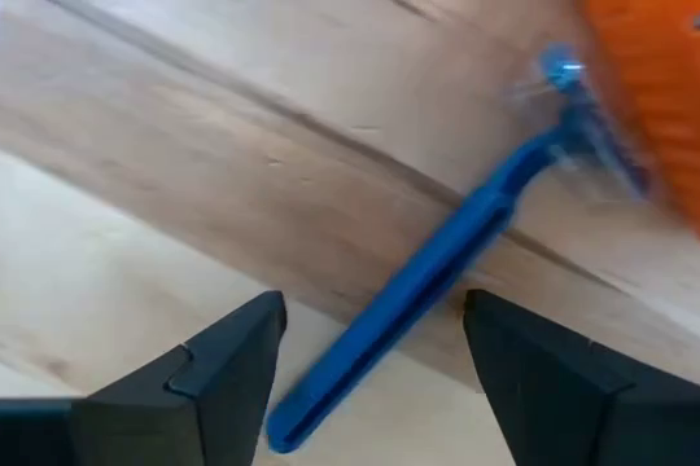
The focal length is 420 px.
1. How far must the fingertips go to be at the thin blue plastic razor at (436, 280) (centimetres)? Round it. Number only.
2
